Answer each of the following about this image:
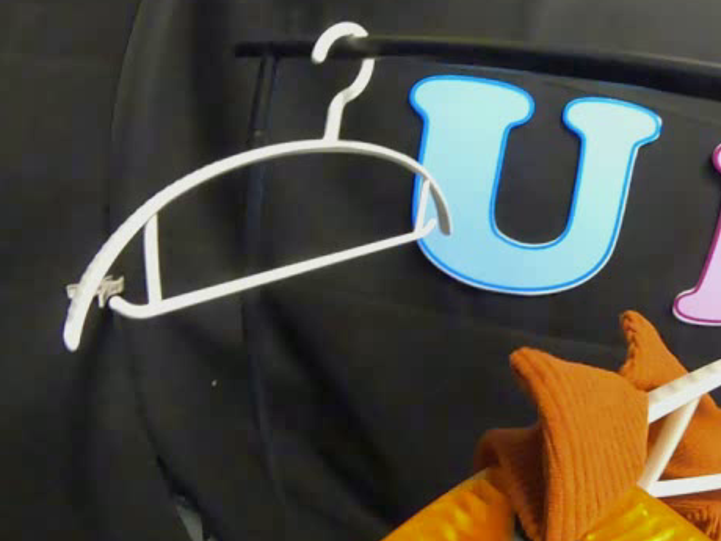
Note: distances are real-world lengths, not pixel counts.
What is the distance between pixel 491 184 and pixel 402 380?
0.395m

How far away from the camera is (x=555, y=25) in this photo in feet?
1.878

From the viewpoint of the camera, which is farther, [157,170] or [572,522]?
[157,170]

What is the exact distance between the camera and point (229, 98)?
2.461ft

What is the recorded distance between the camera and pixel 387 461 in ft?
3.009

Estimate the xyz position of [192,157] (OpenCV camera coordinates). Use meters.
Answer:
(-0.296, -0.198, 0.796)

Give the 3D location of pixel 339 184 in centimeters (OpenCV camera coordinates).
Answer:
(-3.4, -13.9, 72.5)

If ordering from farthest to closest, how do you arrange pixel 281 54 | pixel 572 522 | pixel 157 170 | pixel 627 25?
pixel 157 170, pixel 627 25, pixel 281 54, pixel 572 522

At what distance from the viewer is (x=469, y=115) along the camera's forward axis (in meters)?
0.634

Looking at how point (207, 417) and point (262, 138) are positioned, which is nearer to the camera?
point (262, 138)

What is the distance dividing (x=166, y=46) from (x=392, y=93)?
427 mm

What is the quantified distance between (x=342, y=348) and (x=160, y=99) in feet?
1.838

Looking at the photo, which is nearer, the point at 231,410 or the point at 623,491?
the point at 623,491

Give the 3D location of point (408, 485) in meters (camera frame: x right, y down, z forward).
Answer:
(0.061, 0.490, 0.933)

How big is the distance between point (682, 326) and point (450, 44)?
1.973 ft

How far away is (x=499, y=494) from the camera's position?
111mm

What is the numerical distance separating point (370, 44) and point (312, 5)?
0.456 m

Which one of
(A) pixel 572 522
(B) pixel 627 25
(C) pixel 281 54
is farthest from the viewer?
(B) pixel 627 25

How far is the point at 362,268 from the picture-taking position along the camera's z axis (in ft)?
2.503

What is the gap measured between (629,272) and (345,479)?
74.0cm

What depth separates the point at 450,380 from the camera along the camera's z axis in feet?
2.591

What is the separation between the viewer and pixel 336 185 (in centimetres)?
72.8

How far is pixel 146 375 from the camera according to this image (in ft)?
3.024
